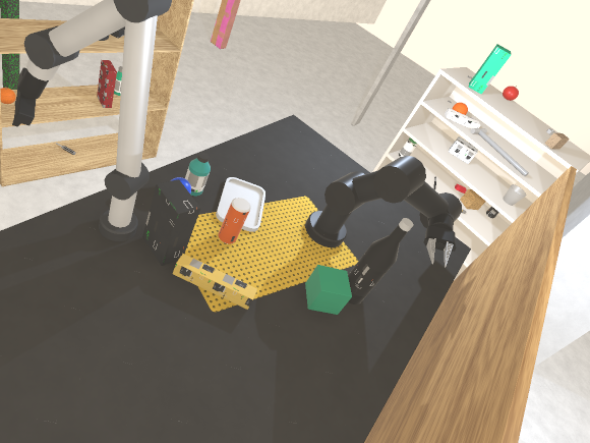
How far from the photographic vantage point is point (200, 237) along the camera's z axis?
3.933 ft

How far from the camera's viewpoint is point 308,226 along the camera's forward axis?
54.05 inches

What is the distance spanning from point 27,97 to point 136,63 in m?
0.317

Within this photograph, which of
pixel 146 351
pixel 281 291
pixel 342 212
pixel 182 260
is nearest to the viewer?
pixel 146 351

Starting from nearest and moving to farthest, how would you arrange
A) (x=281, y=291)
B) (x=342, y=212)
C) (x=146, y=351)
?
(x=146, y=351), (x=281, y=291), (x=342, y=212)

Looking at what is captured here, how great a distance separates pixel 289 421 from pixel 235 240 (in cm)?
48.8

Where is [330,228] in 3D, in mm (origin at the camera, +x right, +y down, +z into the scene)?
(107, 22, 1355)

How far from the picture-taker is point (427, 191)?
4.120 ft

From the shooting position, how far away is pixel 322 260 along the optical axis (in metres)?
1.328

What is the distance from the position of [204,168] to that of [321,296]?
0.482m

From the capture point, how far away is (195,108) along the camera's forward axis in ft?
8.999

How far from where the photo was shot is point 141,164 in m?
1.007

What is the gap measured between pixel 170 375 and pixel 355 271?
1.774 feet

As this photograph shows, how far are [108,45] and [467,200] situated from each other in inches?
74.38

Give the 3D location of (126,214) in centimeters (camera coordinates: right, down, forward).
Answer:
(-40.0, -1.7, 104.9)

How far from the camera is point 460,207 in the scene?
1461 millimetres

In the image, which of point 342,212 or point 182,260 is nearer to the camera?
point 182,260

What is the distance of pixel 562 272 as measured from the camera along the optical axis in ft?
6.555

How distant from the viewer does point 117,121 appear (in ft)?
7.740

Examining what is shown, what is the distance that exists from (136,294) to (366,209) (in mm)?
887

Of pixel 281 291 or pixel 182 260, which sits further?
pixel 281 291

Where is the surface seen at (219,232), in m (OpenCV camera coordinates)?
(-0.208, 0.031, 1.218)

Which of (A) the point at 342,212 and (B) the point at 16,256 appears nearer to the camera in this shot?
(B) the point at 16,256
